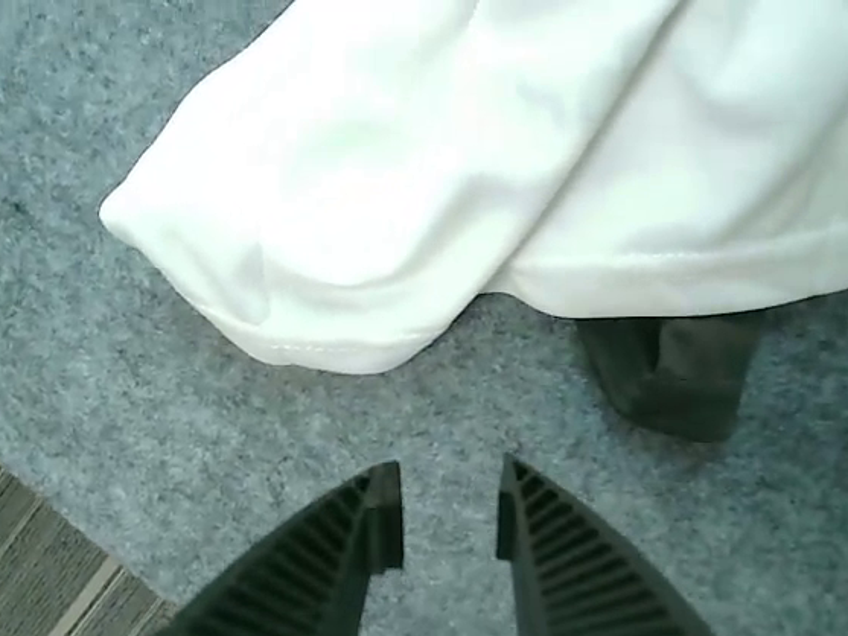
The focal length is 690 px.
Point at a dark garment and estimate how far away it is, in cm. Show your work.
Pixel: (673, 375)
Edges: (669, 320), (674, 436)
Apparent size = sqrt((674 - 669)^2 + (436 - 320)^2) = 116 px
True size: about 3.2 cm
Depth = focal length * true size / apparent size = 690 * 3.2 / 116 = 19.0 cm
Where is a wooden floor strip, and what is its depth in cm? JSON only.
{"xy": [26, 610], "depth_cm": 99.7}
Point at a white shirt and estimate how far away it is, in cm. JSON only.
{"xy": [459, 168], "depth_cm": 16.1}
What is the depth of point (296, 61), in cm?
17.2
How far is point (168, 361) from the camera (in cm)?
21.9
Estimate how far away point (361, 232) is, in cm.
17.4
